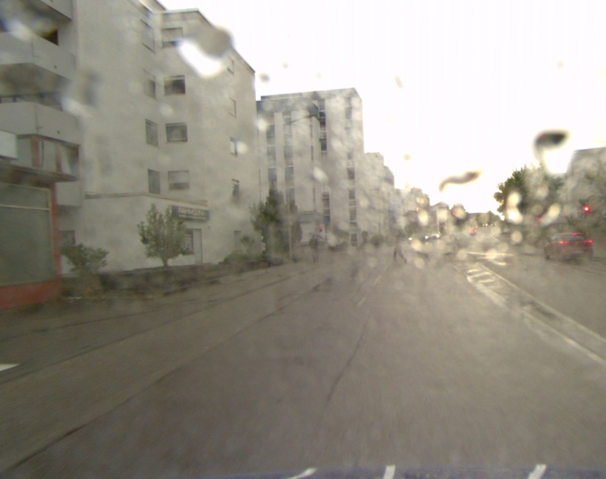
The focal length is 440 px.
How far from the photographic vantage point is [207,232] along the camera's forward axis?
87.4 ft

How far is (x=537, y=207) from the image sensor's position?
5350cm

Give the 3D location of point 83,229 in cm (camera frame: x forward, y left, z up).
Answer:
(2186, 918, 42)

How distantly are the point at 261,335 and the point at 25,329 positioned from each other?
4743 mm

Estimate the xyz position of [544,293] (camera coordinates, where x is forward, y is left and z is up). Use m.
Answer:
(10.87, -6.51, -1.46)

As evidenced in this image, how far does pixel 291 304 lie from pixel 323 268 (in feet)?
38.8

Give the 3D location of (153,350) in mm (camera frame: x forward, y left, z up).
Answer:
(7509, 2198, -1736)

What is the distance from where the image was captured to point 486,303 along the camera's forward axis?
992 cm

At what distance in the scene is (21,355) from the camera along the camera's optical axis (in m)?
7.77

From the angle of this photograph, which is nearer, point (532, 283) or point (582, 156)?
point (532, 283)

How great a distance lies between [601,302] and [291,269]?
50.1 feet

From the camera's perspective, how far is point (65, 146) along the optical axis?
21.9 meters

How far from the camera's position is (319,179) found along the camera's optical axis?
6057cm

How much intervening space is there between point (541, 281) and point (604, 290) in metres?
2.82

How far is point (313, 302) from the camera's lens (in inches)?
459

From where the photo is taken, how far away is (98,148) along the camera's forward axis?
74.5ft

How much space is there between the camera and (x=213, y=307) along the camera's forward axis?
11543mm

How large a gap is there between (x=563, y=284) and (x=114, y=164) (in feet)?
68.3

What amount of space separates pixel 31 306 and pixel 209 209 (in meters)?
15.0

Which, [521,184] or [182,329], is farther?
[521,184]

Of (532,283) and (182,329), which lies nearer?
(182,329)

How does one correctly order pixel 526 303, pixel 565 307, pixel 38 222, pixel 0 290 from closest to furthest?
pixel 565 307 → pixel 526 303 → pixel 0 290 → pixel 38 222

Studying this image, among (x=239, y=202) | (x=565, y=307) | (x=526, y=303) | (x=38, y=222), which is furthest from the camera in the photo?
(x=239, y=202)
